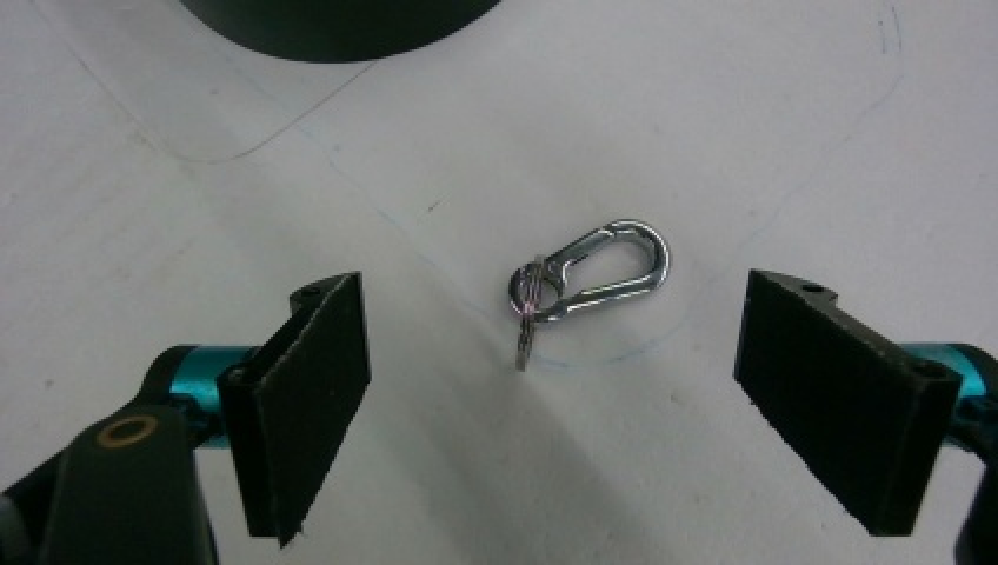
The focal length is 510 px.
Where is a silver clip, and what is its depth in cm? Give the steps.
Pixel: (624, 229)
Opposite edges: (521, 318), (658, 235)
Apparent size = √((658 - 521)² + (318 - 235)²) = 160 px
Actual size ≈ 4.7 cm
Distance = focal length × actual size / apparent size = 510 × 4.7 / 160 = 15.0 cm
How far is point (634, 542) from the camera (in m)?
0.128
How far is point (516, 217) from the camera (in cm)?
15.5
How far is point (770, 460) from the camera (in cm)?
13.3
